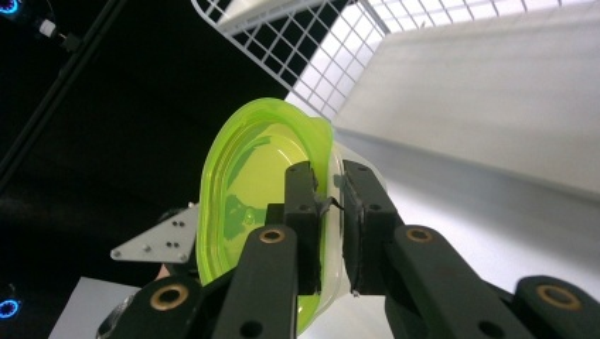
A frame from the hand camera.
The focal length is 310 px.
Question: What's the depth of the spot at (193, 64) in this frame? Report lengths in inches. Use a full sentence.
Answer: By my estimate, the spot at (193, 64) is 45.2 in from the camera.

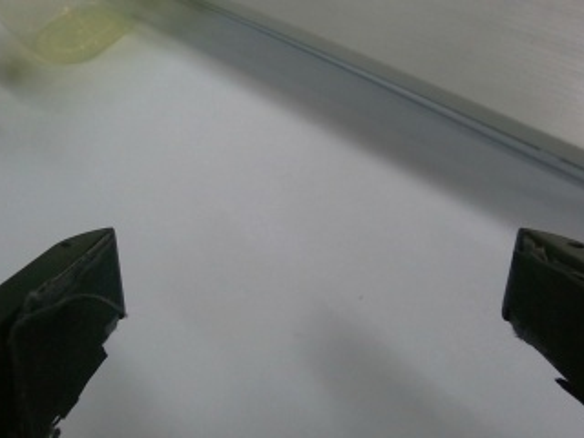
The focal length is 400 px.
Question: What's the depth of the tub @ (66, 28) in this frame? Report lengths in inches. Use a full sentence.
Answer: By my estimate, the tub @ (66, 28) is 11.2 in from the camera.

